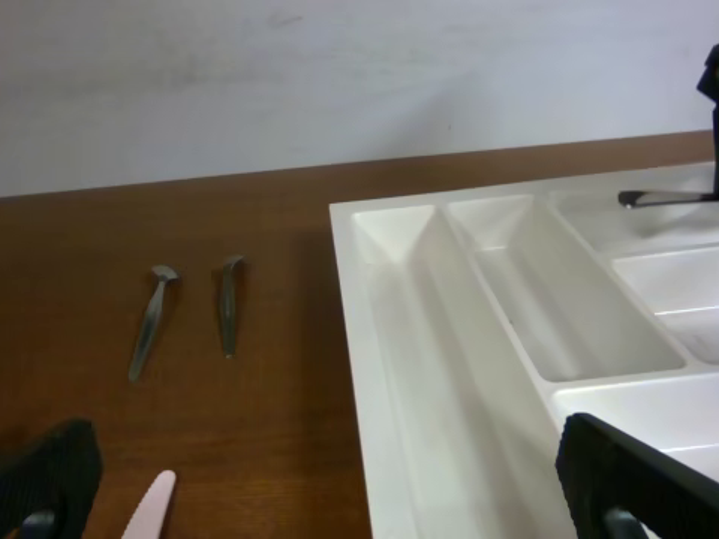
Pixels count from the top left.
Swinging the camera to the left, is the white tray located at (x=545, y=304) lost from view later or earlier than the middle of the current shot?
earlier

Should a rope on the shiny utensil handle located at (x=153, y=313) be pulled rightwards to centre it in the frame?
yes

